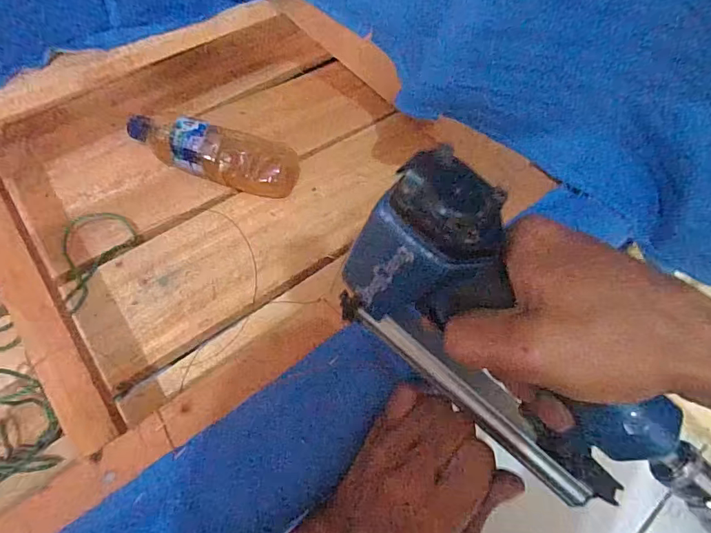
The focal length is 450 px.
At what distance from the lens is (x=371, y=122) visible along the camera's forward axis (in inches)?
26.24

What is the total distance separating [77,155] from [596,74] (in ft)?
2.08

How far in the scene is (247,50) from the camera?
729 millimetres

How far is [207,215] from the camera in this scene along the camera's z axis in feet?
1.88

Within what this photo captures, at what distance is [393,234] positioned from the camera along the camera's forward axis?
199mm

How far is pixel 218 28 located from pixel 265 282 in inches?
12.29

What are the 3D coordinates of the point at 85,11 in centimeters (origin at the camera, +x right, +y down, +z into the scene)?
(-28.5, -27.0, 48.0)

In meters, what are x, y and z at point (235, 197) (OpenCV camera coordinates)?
(-0.154, -0.088, 0.583)

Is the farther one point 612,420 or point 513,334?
point 612,420

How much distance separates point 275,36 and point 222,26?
0.23 metres

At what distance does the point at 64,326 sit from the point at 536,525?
1.882 feet

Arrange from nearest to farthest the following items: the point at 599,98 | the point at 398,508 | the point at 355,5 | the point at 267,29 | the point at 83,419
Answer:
the point at 398,508 < the point at 83,419 < the point at 599,98 < the point at 355,5 < the point at 267,29

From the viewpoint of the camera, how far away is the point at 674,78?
1.122 ft

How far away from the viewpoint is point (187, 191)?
1.926 ft

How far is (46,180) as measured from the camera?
0.59 m

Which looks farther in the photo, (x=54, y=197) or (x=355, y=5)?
(x=54, y=197)

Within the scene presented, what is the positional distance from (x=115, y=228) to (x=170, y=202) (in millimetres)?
72

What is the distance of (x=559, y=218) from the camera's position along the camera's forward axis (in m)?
0.41

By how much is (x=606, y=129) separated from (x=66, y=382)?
0.47 meters

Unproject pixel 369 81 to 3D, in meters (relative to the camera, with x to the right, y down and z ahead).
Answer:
(0.022, -0.286, 0.701)

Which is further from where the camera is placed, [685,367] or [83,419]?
[83,419]

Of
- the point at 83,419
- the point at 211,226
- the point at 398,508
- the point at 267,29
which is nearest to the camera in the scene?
the point at 398,508

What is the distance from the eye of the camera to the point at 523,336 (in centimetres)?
17.8
